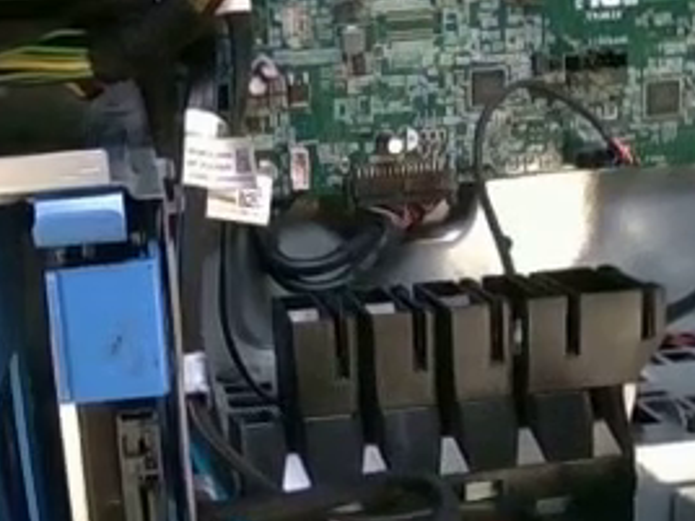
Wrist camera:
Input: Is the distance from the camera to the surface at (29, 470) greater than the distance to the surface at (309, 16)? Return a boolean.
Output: False
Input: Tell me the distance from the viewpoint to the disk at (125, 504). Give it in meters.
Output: Approximately 0.202 m.
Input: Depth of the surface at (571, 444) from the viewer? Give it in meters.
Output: Approximately 0.279 m.
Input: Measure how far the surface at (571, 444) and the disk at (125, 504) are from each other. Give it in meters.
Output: Approximately 0.129 m.
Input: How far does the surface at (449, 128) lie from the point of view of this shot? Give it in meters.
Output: Approximately 0.338 m.
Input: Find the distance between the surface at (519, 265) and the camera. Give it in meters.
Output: Approximately 0.364 m.
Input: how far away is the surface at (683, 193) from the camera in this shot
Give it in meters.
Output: Approximately 0.371 m.
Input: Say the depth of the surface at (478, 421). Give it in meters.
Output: Approximately 0.275 m.
